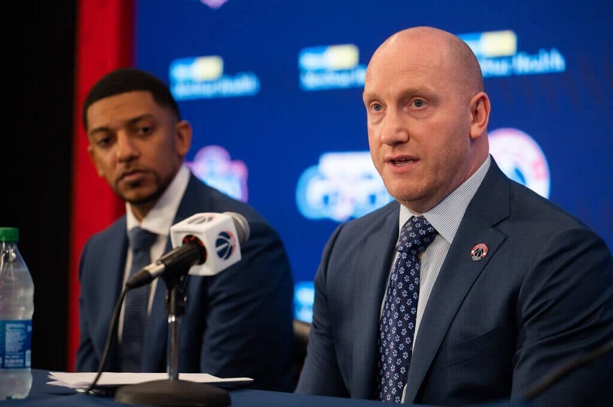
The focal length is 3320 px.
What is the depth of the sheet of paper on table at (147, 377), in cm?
402.6
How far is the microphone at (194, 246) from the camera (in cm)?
390.6
